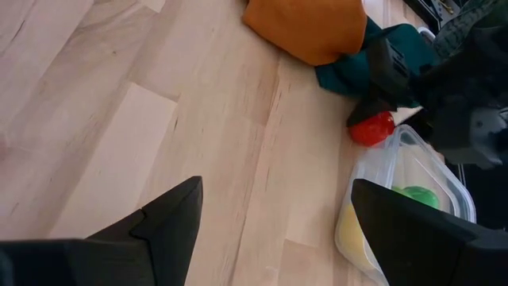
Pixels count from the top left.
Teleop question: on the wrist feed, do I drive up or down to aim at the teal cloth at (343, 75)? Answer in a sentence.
In my own camera frame, to point at the teal cloth at (343, 75) I have to go up.
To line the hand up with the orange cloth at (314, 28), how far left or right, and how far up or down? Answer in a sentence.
Getting the TCP in line with the orange cloth at (314, 28) takes 2.3 in to the right and 3.1 in up.
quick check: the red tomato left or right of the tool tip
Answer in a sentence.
With respect to the fingers, the red tomato is located on the right.
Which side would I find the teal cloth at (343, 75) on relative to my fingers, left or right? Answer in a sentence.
Relative to the gripper, the teal cloth at (343, 75) is on the right.
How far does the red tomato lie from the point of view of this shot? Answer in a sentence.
As far as I can tell, the red tomato is 12.8 in from the camera.
